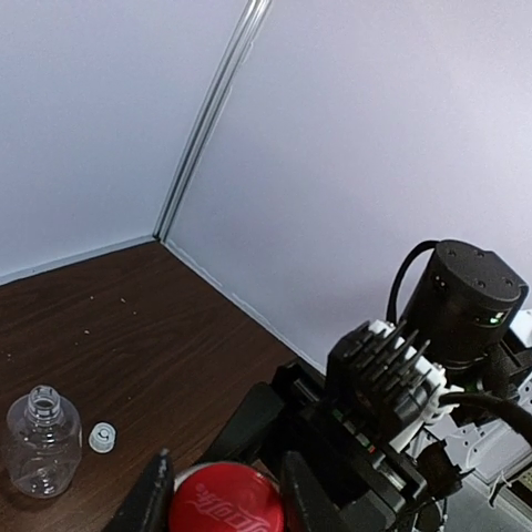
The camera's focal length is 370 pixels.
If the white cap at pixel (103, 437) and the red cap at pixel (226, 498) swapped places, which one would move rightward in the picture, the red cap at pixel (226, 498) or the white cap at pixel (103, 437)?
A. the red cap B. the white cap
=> B.
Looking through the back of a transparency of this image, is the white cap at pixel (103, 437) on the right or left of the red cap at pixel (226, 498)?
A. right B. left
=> A.
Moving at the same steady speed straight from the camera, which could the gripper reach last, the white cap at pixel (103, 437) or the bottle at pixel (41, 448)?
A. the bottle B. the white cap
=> B.
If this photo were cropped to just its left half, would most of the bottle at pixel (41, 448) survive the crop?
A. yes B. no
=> A.
